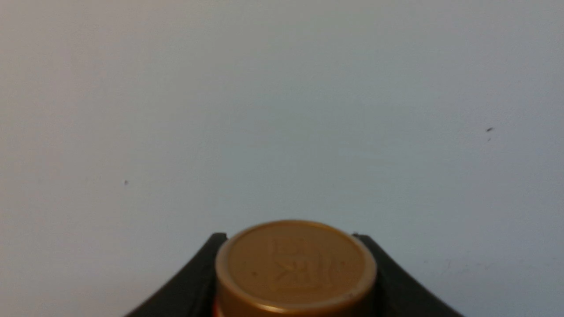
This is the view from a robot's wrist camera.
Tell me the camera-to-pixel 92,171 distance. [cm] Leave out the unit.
27.8
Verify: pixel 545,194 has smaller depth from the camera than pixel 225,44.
Nope
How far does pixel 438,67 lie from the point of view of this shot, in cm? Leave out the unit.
29.2
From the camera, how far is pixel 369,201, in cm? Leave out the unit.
31.8
